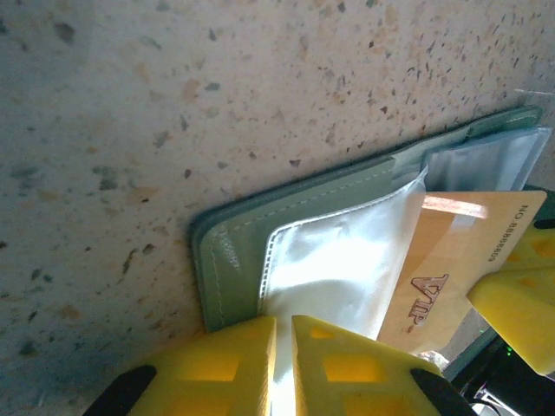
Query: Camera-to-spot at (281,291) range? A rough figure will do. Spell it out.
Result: nine centimetres
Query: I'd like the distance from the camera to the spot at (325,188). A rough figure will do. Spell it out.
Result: eight centimetres
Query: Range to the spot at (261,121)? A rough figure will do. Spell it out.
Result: seven centimetres
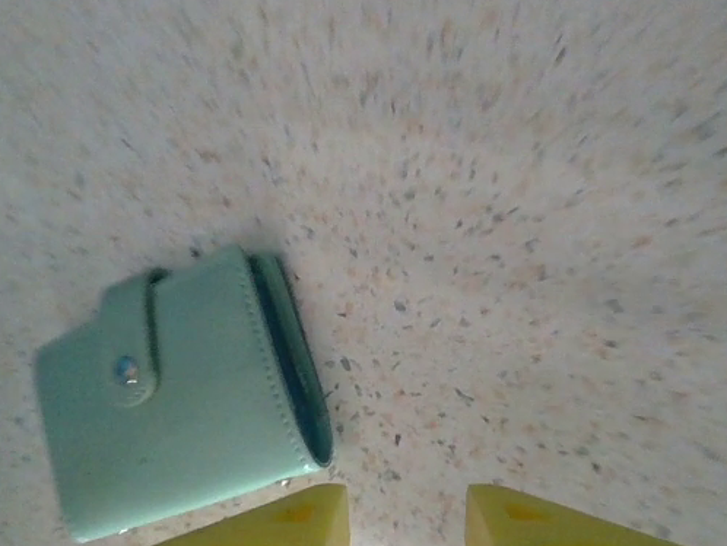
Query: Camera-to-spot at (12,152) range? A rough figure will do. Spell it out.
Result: twenty-five centimetres
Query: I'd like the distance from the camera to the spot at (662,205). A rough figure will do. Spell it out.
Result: fifteen centimetres
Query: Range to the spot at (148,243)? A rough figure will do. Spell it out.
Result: twenty-two centimetres
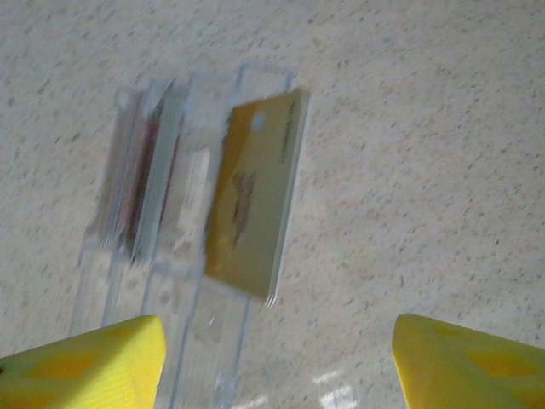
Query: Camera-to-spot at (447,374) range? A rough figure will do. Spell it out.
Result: seven centimetres
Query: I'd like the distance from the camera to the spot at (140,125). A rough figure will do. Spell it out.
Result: twenty-three centimetres
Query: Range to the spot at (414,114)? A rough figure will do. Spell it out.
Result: twenty-six centimetres
